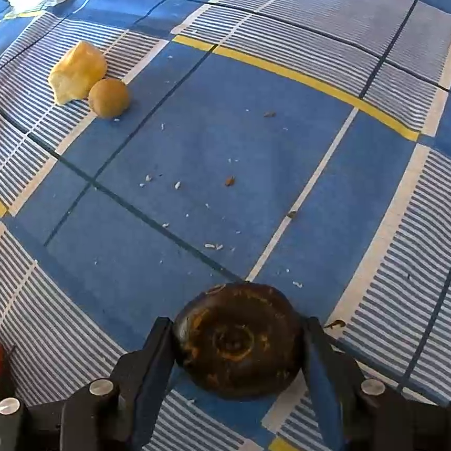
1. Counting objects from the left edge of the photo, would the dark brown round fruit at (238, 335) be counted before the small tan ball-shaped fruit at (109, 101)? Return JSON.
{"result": "no"}
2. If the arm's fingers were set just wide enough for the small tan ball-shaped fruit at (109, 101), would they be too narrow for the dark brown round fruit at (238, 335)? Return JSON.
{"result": "yes"}
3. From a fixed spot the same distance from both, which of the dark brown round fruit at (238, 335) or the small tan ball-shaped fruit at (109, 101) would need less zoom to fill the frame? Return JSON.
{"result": "the dark brown round fruit"}
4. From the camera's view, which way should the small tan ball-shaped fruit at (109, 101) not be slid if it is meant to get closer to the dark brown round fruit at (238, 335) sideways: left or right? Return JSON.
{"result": "left"}
